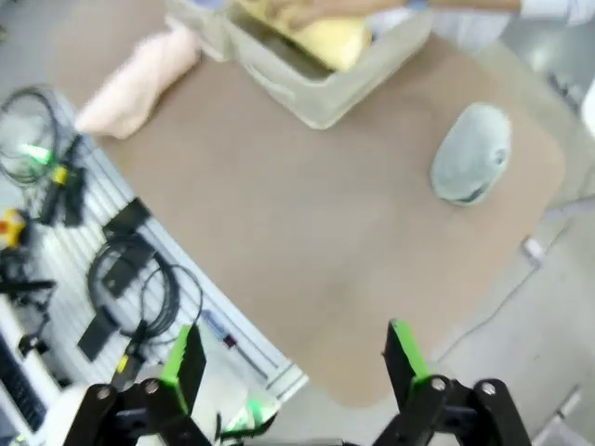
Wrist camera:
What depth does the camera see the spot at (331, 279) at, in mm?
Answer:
496 mm
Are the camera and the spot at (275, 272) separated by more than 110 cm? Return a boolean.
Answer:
false
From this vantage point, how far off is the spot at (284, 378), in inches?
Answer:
24.8 in
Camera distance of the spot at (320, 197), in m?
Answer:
0.509 m
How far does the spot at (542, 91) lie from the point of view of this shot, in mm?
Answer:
1377 mm
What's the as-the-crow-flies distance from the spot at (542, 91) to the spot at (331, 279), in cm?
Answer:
176.4 cm
